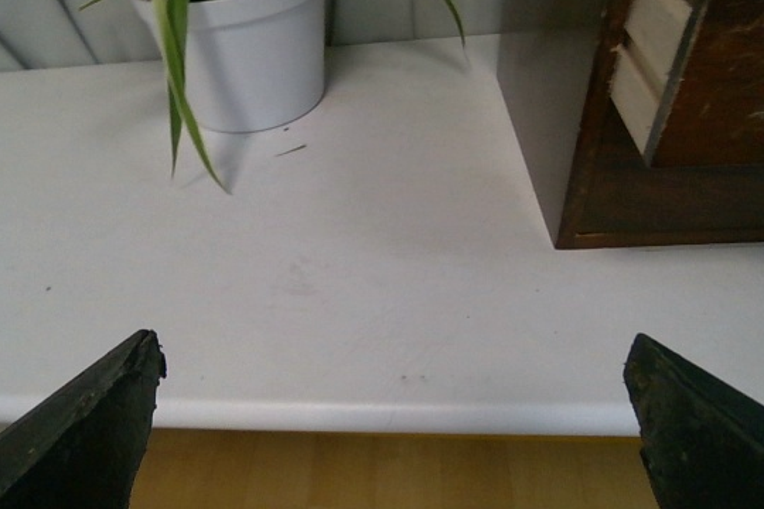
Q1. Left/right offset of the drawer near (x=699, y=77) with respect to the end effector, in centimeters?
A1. 13.3 centimeters right

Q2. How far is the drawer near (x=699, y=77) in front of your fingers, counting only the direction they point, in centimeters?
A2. 14.3 centimeters

